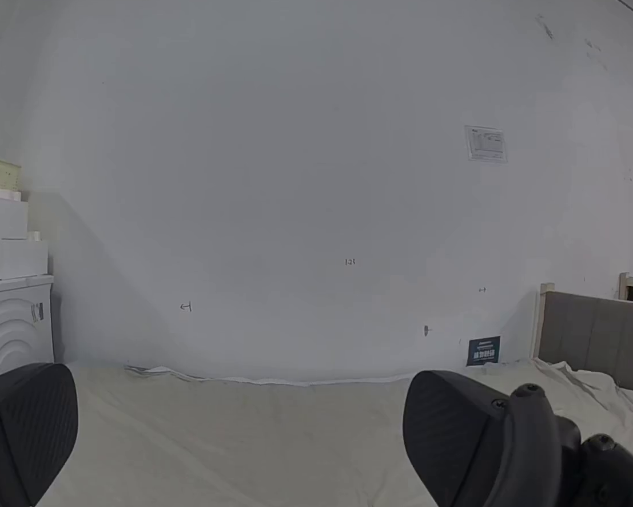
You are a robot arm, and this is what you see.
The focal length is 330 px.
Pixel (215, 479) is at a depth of five hundred fifty-four millimetres.
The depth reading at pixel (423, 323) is one thousand two hundred ninety-four millimetres.
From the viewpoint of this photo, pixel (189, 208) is one thousand one hundred ninety-five millimetres away.
